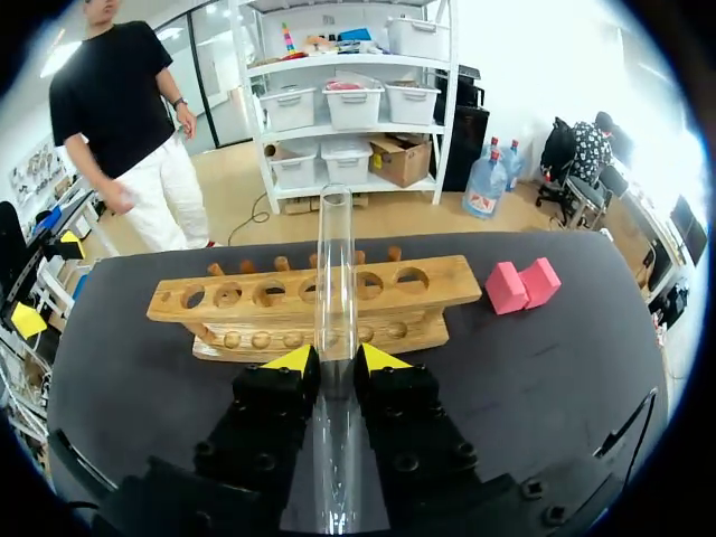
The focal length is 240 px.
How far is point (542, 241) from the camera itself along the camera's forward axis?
27.8cm

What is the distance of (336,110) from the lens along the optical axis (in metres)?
1.01

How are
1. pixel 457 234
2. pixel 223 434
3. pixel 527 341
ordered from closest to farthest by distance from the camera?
1. pixel 223 434
2. pixel 527 341
3. pixel 457 234

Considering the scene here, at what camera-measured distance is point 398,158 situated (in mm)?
1295

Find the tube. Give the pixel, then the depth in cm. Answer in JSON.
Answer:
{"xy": [333, 252], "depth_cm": 11.7}

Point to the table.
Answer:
(537, 382)

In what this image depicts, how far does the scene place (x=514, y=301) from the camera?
0.19m

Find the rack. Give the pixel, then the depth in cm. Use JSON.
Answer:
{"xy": [431, 286], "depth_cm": 13.8}

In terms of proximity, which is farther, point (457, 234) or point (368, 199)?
point (368, 199)

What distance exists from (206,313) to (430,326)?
17.7cm

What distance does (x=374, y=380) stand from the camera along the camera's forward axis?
0.07 meters

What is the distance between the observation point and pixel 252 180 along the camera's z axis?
1.97 metres

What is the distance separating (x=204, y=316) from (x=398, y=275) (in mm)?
130

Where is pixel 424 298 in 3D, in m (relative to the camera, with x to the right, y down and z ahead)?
(0.048, 0.022, 0.133)

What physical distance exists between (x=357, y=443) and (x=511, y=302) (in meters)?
0.20

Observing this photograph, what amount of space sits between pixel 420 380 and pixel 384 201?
1.63 m

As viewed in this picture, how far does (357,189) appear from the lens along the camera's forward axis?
58.12 inches

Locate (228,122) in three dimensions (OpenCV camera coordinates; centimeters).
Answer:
(-158.7, -191.1, 257.9)

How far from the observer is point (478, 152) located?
140.5 cm

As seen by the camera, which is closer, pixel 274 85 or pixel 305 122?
pixel 305 122
